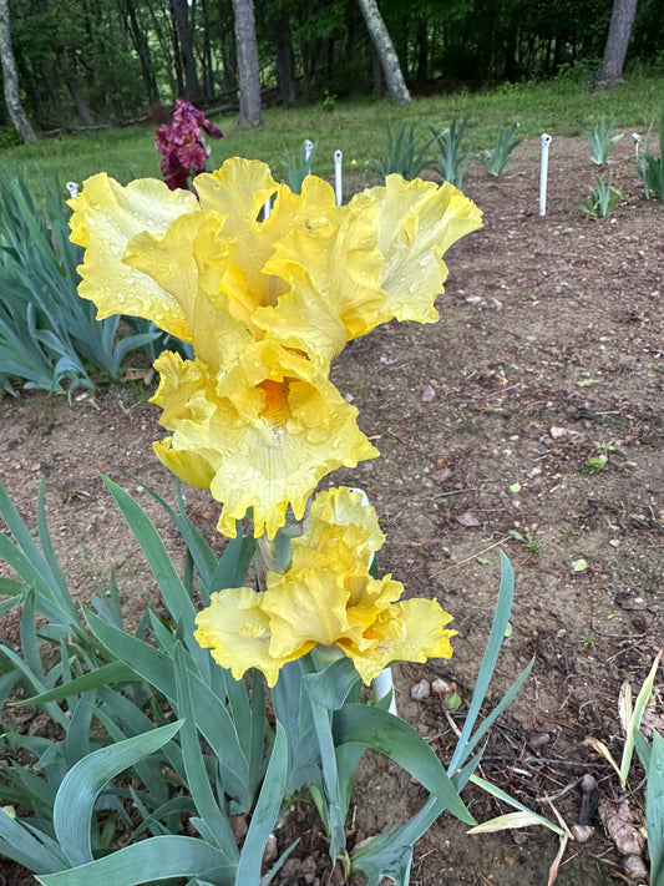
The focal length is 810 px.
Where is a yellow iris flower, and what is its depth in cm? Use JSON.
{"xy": [260, 314], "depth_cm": 28.9}
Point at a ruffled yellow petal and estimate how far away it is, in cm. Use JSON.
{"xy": [260, 431], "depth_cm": 29.9}
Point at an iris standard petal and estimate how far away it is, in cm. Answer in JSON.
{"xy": [111, 241], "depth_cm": 32.1}
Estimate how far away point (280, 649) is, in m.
0.328
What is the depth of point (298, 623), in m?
0.329
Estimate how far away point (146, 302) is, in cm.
32.2
